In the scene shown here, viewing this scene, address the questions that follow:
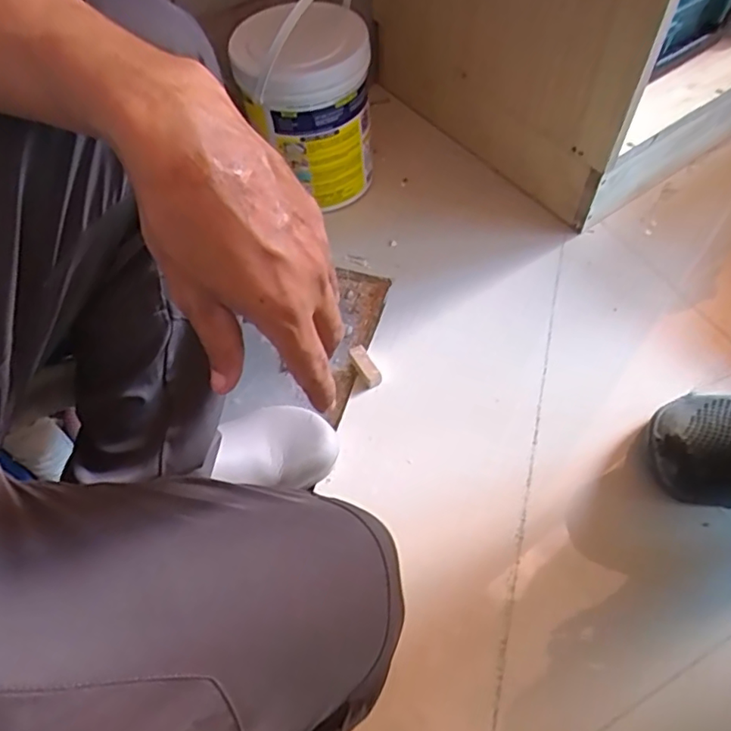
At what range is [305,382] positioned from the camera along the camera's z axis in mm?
294

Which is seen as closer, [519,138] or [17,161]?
[17,161]

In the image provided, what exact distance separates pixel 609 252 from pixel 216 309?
2.218ft

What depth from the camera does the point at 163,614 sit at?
0.924 feet

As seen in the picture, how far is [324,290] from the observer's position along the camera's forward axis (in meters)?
0.277

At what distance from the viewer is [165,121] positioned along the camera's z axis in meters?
0.228

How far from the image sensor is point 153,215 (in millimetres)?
241

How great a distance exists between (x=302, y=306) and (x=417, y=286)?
1.894 feet

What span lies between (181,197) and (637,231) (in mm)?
744

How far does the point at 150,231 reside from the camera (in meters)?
0.246

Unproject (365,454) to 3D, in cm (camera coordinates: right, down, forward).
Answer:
(0.0, 9.9, 65.4)

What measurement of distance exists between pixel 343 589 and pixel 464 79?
72.1 cm

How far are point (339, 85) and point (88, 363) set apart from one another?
0.474m

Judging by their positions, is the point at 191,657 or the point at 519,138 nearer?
the point at 191,657

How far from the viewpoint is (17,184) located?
33.0cm

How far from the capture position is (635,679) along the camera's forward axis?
0.527 metres

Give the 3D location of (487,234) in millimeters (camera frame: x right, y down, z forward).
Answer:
(181, -194, 870)

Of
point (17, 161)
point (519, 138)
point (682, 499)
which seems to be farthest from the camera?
point (519, 138)

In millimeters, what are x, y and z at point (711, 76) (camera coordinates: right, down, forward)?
(473, -395, 803)

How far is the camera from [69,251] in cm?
35.6

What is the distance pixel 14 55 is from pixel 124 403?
28.3 cm

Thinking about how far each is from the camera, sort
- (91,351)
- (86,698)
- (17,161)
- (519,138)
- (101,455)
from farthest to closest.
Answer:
(519,138), (101,455), (91,351), (17,161), (86,698)

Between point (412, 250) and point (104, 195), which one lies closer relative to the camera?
point (104, 195)
